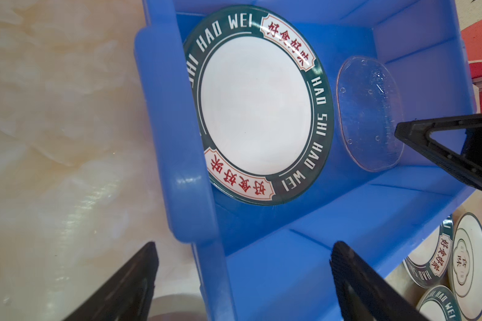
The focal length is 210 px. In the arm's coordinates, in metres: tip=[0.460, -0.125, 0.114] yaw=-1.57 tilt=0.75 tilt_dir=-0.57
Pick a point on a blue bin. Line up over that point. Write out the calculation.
Blue bin: pixel (160, 113)
Where the gripper would land: (193, 211)
Gap right in the picture: about -0.039 m
Gap up in the picture: about 0.057 m
Picture right, in the arm's axes = (cos(yaw), sin(yaw)) = (cos(-1.57), sin(-1.57)) = (0.001, -1.000)
Picture up, in the arm's axes = (-sin(yaw), cos(yaw)) = (1.000, 0.001)
Move = gap right * picture right + gap up * picture up = -0.039 * (0.001, -1.000) + 0.057 * (1.000, 0.001) = (0.057, 0.039) m
Goal = tip + move = (0.460, -0.125) + (0.057, 0.039) = (0.517, -0.086) m
Length of the move = sqrt(0.057^2 + 0.039^2) = 0.069 m
Lined up already (within 0.02 m)? 0.069 >= 0.02, so no
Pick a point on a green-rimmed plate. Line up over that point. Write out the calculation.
Green-rimmed plate: pixel (255, 110)
Where the gripper would land: (193, 211)
Gap right in the picture: about 0.055 m
Gap up in the picture: about 0.089 m
Picture right, in the arm's axes = (cos(yaw), sin(yaw)) = (cos(-1.57), sin(-1.57)) = (0.001, -1.000)
Picture up, in the arm's axes = (-sin(yaw), cos(yaw)) = (1.000, 0.001)
Move = gap right * picture right + gap up * picture up = 0.055 * (0.001, -1.000) + 0.089 * (1.000, 0.001) = (0.089, -0.055) m
Goal = tip + move = (0.460, -0.125) + (0.089, -0.055) = (0.549, -0.180) m
Length of the move = sqrt(0.089^2 + (-0.055)^2) = 0.105 m
Lined up already (within 0.02 m)? 0.105 >= 0.02, so no
